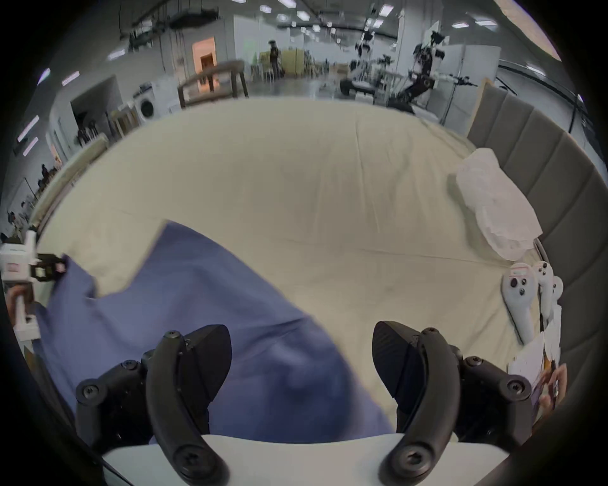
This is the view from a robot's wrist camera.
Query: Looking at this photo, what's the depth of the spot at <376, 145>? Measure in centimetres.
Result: ~33.8 centimetres.
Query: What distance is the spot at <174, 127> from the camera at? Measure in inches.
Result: ~19.0 inches.
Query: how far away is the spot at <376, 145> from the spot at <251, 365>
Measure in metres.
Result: ~0.433 metres.
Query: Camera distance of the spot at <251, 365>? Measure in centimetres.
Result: ~12.2 centimetres.
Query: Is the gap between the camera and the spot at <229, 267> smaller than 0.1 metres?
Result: No.
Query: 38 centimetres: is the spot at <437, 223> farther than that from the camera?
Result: No.
